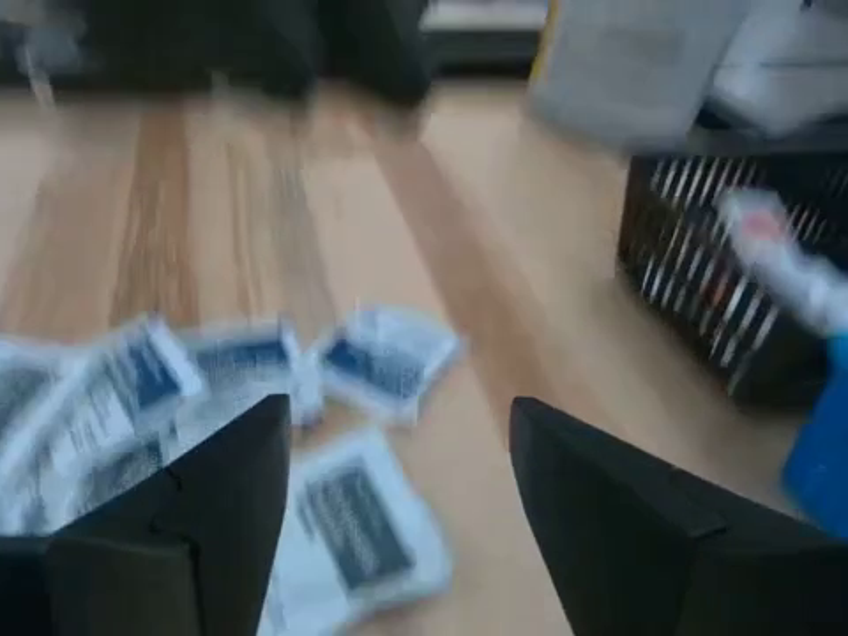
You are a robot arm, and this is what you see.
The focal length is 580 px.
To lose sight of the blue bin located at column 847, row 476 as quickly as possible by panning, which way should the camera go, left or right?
Left
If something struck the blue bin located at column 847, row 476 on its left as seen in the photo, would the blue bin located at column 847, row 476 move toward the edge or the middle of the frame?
The edge
